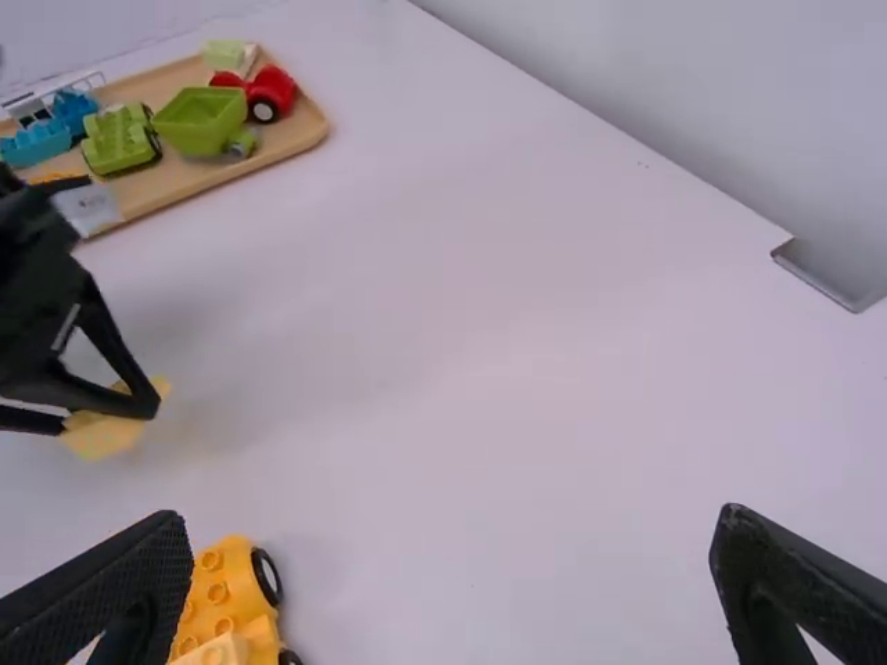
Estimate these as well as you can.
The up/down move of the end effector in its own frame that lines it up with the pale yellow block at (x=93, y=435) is 9.5 centimetres down.
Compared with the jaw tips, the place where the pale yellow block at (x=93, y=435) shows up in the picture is higher.
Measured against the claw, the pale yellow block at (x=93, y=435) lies left.
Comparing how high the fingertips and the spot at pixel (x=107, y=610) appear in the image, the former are higher.
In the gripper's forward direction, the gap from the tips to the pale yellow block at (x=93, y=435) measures 15.8 centimetres.
